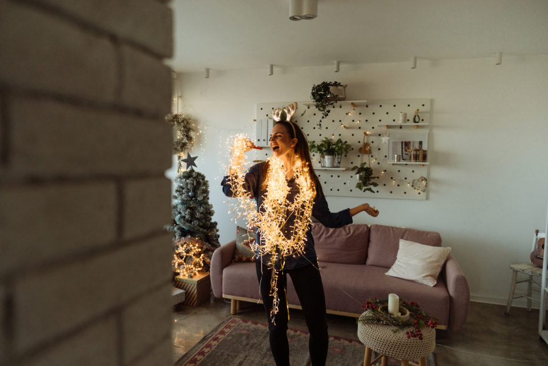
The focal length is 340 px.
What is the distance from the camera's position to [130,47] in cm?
37

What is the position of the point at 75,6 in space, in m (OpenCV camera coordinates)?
(-0.18, -0.16, 0.31)

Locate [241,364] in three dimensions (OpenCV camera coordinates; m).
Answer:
(-0.25, 1.36, 2.58)

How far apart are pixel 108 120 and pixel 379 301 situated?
247 cm

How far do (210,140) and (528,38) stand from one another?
371 centimetres

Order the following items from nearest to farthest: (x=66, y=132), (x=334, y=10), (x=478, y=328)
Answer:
(x=66, y=132)
(x=334, y=10)
(x=478, y=328)

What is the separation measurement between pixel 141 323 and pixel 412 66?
13.6 ft

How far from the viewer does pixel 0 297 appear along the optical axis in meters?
0.26

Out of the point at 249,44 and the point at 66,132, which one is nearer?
the point at 66,132

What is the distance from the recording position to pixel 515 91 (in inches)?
149

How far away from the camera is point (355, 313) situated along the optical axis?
10.2ft

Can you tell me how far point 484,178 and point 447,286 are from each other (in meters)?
1.51

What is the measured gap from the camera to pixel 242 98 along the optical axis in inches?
183

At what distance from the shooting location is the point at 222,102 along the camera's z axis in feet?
15.5

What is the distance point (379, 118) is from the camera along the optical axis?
13.6ft

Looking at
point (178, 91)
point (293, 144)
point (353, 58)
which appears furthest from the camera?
point (178, 91)

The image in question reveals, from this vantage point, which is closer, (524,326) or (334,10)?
(334,10)

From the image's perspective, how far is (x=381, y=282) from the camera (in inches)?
123

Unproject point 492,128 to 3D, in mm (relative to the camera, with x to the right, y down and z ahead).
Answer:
(2452, -612, 3857)

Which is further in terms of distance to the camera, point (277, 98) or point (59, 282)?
point (277, 98)

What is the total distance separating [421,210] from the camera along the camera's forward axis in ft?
13.4

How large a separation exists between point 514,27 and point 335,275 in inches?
107

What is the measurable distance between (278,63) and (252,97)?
0.59 metres
